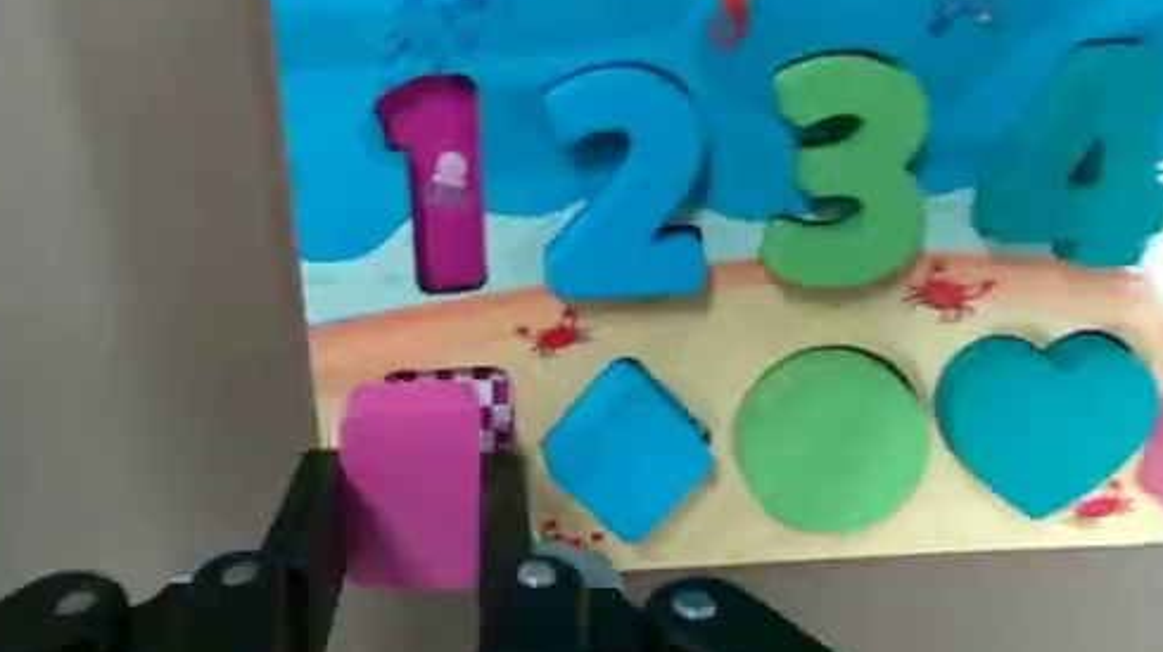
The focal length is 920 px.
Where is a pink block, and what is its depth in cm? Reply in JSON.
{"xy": [409, 449], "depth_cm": 14.2}
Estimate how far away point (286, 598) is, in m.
0.111
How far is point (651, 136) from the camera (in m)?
0.162
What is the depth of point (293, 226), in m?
0.174
